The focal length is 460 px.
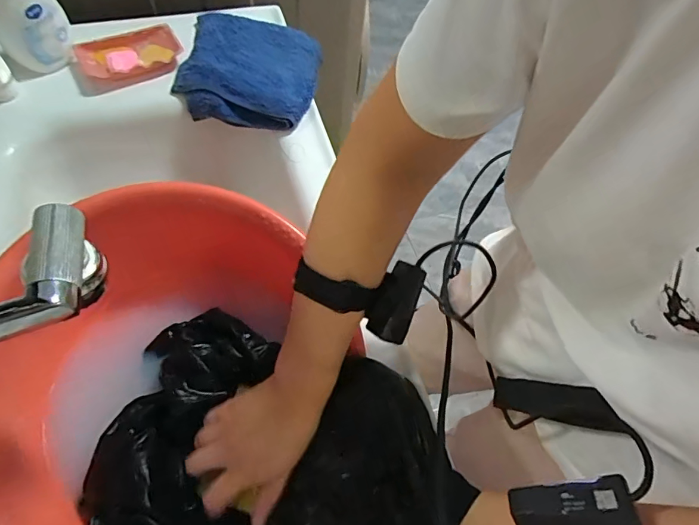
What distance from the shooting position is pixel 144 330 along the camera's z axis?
49.8cm

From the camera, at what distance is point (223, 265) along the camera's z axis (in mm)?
520

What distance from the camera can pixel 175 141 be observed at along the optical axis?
62.4 cm

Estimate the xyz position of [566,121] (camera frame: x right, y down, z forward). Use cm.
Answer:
(12.3, -8.0, 26.0)

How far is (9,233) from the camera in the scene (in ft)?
1.884

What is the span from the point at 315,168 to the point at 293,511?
1.323ft

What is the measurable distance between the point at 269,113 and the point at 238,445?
40.8 centimetres

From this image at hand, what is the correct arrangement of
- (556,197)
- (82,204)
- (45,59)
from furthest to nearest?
1. (45,59)
2. (82,204)
3. (556,197)

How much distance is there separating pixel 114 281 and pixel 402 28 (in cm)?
236.6

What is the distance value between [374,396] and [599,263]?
226mm

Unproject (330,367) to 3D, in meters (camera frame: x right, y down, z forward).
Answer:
(-0.016, 0.091, 0.394)

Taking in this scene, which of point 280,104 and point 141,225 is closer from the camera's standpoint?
point 141,225

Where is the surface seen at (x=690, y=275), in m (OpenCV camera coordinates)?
(0.157, 0.006, 0.210)

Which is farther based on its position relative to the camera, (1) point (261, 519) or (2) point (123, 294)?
(2) point (123, 294)

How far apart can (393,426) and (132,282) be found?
30.7 centimetres

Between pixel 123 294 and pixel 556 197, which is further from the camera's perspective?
pixel 123 294

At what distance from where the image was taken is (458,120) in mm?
267

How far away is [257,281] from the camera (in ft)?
1.758

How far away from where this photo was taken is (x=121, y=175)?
621mm

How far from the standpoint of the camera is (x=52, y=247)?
283 mm

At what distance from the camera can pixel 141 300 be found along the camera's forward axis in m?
0.494

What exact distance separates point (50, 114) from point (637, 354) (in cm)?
67.1

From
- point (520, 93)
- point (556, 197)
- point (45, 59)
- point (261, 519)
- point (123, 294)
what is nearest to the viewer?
point (520, 93)
